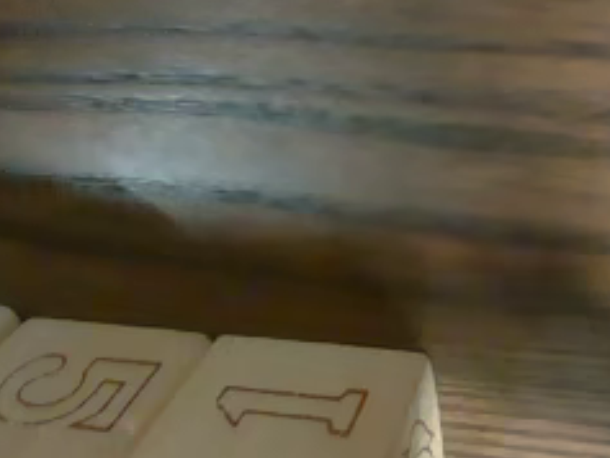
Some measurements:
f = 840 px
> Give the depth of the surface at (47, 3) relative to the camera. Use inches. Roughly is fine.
4 inches
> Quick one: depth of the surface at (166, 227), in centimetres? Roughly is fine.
11 centimetres
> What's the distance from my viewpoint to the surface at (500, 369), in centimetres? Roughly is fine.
10 centimetres
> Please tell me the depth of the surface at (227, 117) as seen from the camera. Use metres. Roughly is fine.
0.10 metres
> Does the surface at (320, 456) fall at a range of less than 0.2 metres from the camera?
yes
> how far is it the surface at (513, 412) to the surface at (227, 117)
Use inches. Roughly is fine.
2 inches
